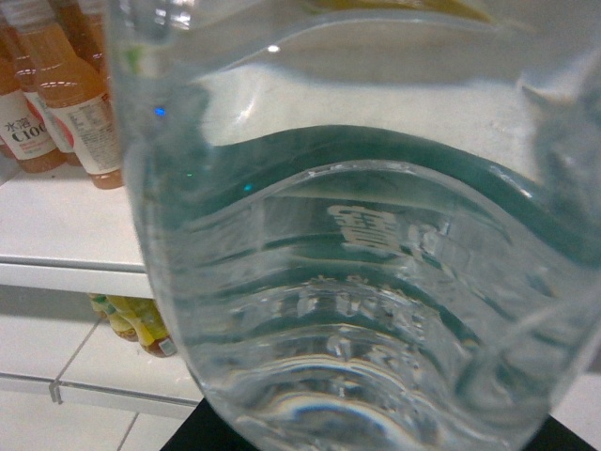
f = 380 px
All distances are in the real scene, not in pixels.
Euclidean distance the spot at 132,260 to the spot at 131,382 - 33.0 cm.
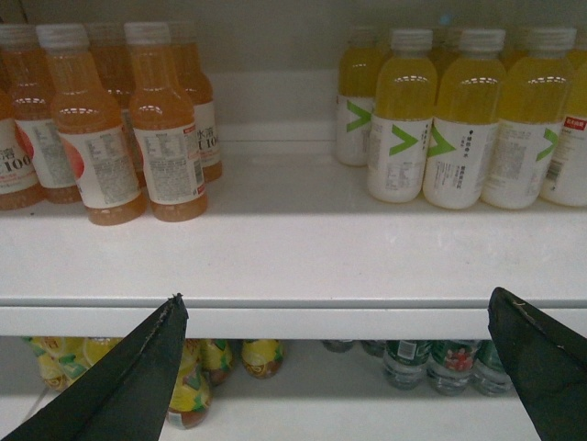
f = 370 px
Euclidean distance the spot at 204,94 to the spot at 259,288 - 27.1 cm.
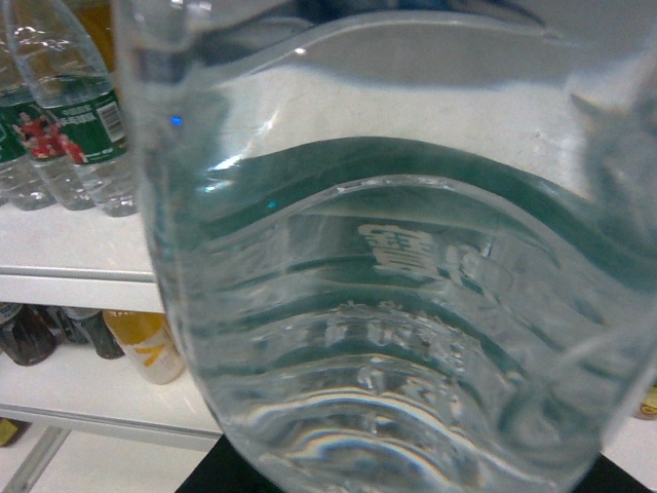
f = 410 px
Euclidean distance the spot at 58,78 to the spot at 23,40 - 3.5 cm.
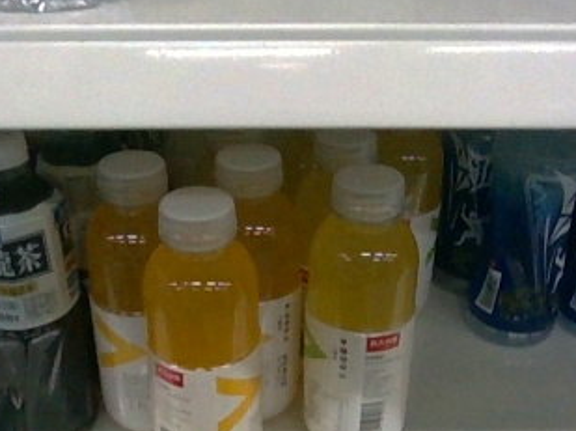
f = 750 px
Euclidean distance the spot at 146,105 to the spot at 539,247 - 37.7 cm.
